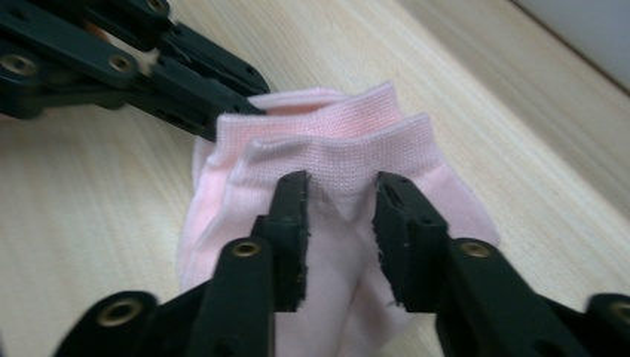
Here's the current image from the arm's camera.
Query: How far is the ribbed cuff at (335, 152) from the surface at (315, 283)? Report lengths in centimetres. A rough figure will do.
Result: 4 centimetres
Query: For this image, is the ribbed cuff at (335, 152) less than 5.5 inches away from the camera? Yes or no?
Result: yes
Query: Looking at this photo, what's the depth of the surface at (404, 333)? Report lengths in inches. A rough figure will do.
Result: 4 inches
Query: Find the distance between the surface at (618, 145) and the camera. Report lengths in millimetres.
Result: 129 millimetres
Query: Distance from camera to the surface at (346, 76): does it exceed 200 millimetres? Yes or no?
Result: no
